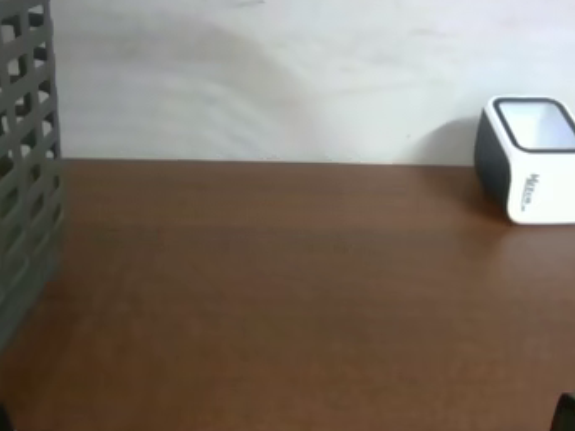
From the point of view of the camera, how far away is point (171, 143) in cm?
64.5

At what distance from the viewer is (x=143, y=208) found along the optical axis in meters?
0.53

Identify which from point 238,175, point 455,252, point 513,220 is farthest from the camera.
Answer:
point 238,175

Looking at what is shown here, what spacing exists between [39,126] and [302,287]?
217mm

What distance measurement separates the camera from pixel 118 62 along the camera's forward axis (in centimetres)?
60.4

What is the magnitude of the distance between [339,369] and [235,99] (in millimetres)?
369

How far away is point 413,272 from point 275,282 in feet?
0.37

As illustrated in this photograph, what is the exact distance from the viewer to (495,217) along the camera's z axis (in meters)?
0.53

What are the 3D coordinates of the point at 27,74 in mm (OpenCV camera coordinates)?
(-153, -83, 322)

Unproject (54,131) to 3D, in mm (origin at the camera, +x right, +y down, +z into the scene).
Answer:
(-162, -58, 381)

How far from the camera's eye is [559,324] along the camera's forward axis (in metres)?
0.39

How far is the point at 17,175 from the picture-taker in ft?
1.07

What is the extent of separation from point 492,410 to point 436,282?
0.428 ft

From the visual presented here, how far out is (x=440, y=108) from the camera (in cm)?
61.4

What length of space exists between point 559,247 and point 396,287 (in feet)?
0.55

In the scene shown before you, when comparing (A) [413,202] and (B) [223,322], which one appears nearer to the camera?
(B) [223,322]

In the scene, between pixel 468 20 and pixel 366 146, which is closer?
pixel 468 20

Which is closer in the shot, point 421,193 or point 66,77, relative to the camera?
point 421,193

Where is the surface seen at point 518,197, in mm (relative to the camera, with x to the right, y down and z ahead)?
(212, -17, 498)

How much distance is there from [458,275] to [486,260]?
0.04 metres

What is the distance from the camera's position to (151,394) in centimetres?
32.2

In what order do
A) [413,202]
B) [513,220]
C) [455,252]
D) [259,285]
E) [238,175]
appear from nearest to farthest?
[259,285] < [455,252] < [513,220] < [413,202] < [238,175]

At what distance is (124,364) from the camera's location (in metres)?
0.34
